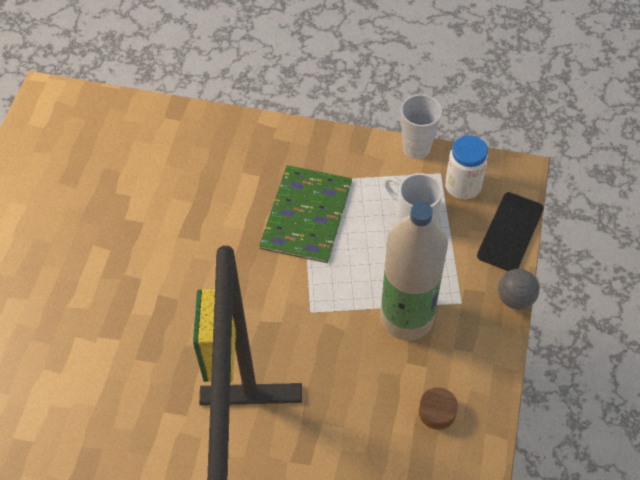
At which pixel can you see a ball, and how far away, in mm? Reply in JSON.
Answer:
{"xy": [518, 289], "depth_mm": 1542}

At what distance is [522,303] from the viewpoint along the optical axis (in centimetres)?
155.0

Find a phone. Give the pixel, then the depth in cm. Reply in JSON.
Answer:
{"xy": [510, 232], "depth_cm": 166.3}

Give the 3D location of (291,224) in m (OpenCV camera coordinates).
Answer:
(-0.049, -0.027, 1.675)

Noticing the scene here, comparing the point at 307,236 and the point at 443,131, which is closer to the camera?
the point at 307,236

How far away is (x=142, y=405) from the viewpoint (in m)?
1.51

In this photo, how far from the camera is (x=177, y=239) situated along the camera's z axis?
1.67m

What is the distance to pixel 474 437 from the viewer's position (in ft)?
4.84

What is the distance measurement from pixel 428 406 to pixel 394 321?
0.471ft

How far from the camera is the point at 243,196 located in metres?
1.72

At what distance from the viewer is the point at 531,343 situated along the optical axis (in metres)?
2.56

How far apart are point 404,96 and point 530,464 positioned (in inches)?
47.84

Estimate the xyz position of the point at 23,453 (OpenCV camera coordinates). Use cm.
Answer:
(-45.2, 32.5, 147.1)

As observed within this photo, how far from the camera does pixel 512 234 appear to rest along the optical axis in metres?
1.66

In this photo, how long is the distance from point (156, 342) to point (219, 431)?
570 millimetres

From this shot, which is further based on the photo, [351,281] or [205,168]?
[205,168]

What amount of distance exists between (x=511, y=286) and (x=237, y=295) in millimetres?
522

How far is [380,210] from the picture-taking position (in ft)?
5.58
